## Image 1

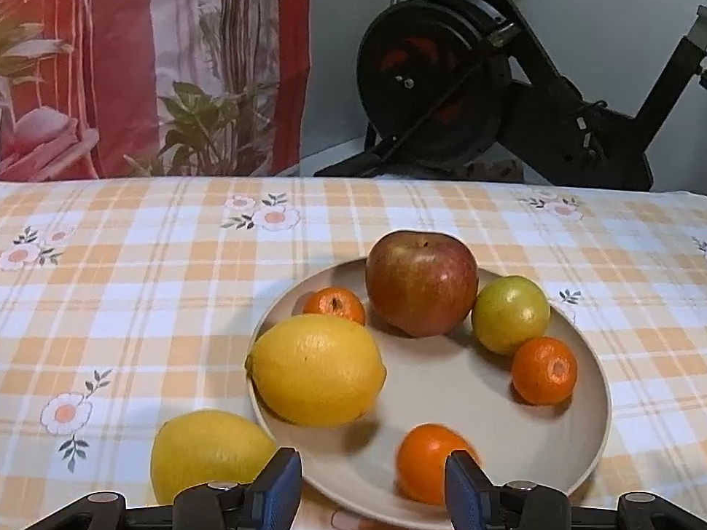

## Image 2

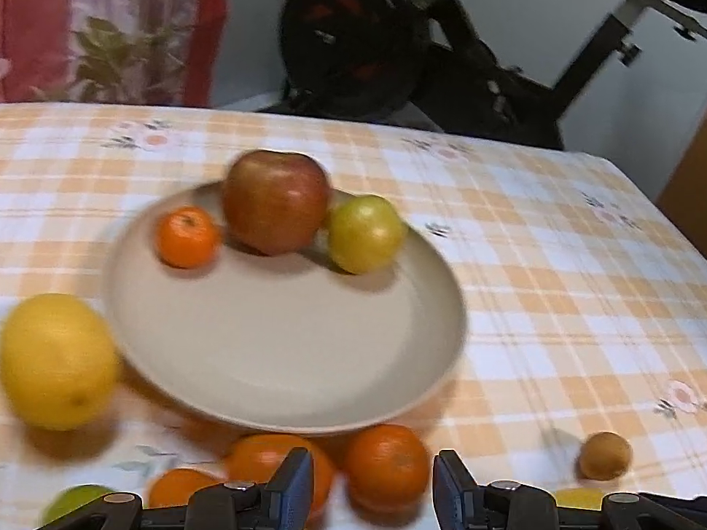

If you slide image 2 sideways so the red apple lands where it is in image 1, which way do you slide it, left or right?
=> Right.
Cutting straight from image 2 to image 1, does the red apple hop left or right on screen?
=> Right.
